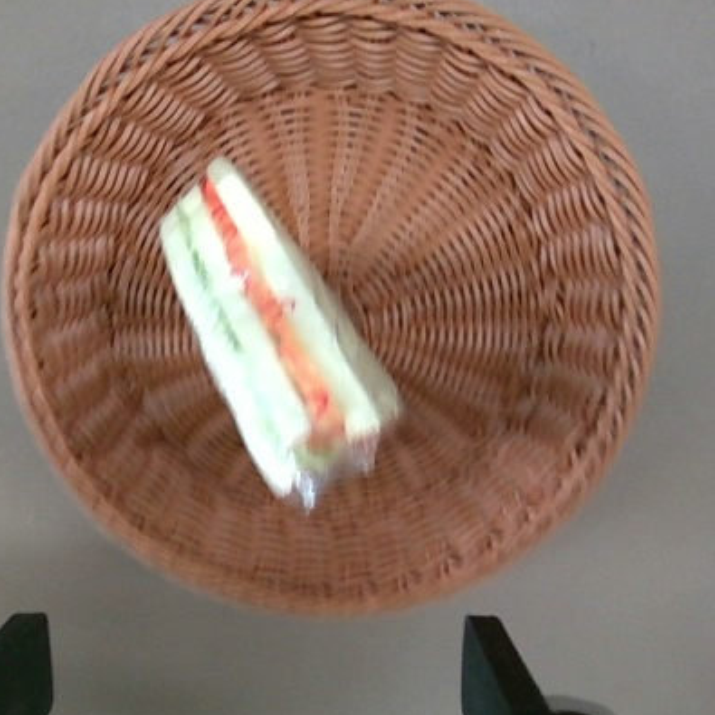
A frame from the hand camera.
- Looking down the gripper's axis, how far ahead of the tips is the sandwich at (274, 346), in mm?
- About 117 mm
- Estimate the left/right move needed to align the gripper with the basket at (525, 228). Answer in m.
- Right 0.116 m
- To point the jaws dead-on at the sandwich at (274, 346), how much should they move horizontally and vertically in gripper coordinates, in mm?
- Left 3 mm / up 54 mm
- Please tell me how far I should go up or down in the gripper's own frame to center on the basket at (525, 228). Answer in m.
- Up 0.105 m
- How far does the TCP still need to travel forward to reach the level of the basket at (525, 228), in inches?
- About 7.7 in
